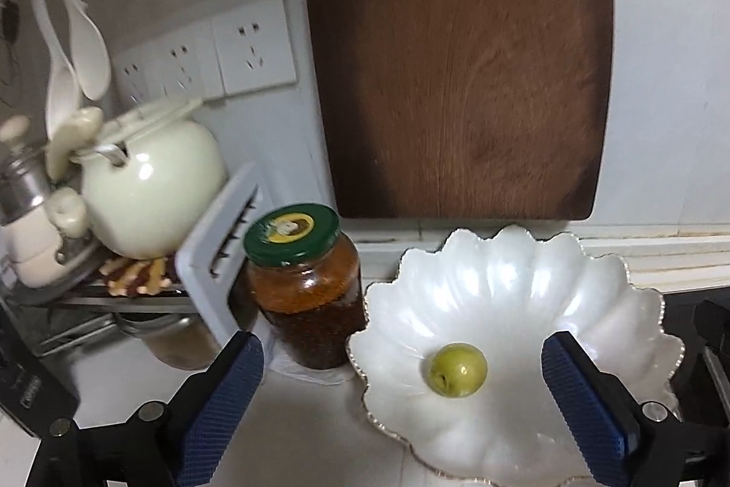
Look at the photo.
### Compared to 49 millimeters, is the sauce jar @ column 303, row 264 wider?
yes

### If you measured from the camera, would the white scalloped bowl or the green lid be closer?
green lid

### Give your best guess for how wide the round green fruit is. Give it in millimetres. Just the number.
50

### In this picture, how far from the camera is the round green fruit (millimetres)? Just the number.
282

